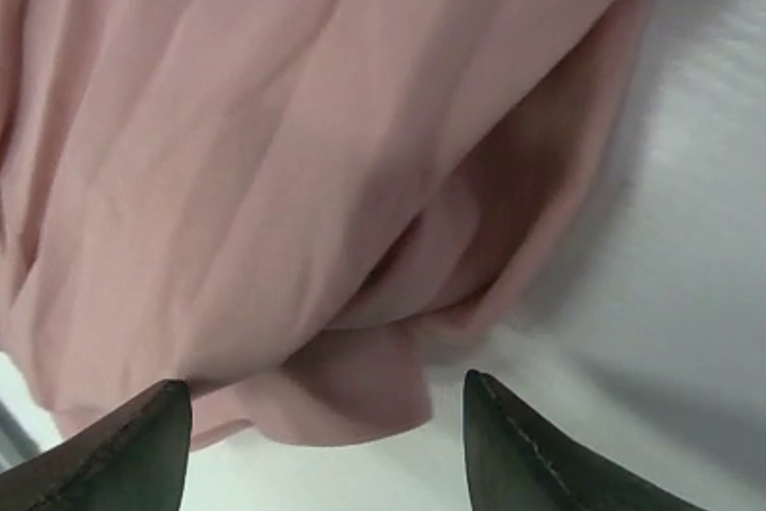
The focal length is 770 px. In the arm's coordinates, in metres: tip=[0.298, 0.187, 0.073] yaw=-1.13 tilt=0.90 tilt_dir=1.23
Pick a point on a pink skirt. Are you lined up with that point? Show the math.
Pink skirt: pixel (214, 96)
Going straight down, the gripper lands at: (324, 394)
Error right in the picture ≈ -0.004 m
Error up in the picture ≈ 0.056 m
Picture right, in the arm's axes = (cos(yaw), sin(yaw)) = (cos(-1.13), sin(-1.13)) = (0.427, -0.904)
Picture up, in the arm's axes = (-sin(yaw), cos(yaw)) = (0.904, 0.427)
Move = error right · picture right + error up · picture up = -0.004 · (0.427, -0.904) + 0.056 · (0.904, 0.427) = (0.049, 0.028) m
Target = tip + move = (0.298, 0.187) + (0.049, 0.028) = (0.347, 0.215) m
Length of the move = √(0.049² + 0.028²) = 0.056 m
Lined up (within 0.02 m)? 0.056 ≥ 0.02, so no
